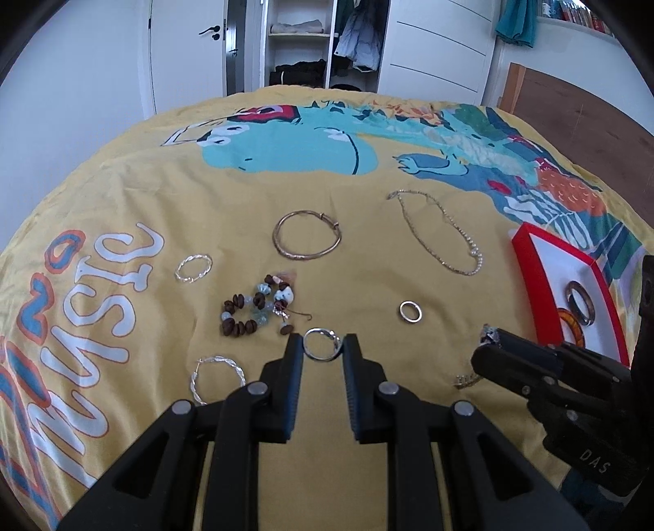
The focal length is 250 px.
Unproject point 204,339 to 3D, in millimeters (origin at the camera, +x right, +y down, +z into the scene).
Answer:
(-89, 48, 168)

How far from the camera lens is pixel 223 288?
7.98 inches

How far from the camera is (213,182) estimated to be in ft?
1.01

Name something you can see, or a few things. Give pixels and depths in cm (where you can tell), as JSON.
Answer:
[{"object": "wooden headboard", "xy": [572, 110]}, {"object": "yellow bedspread", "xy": [163, 196], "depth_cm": 28.0}, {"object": "silver hoop", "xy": [322, 344]}, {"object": "dark ring", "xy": [580, 302]}, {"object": "bead bracelet", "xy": [257, 304]}, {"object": "gold chain necklace", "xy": [443, 233]}]

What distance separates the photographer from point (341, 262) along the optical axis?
235 millimetres

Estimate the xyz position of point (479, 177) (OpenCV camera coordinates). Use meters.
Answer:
(0.311, -0.197, 0.407)

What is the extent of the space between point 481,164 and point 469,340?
1.611 feet

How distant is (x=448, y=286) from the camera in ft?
0.73

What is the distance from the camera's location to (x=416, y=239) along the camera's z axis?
0.872ft

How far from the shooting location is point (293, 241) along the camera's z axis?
9.80 inches

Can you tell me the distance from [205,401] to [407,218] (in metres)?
0.28

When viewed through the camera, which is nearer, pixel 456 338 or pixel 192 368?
pixel 192 368

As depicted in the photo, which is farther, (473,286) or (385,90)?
(385,90)

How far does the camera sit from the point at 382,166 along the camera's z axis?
37.7 cm

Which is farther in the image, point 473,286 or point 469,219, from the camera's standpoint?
point 469,219

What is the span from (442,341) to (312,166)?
29.7 cm

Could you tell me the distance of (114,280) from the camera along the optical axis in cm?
18.6

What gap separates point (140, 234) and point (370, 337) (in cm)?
26.8
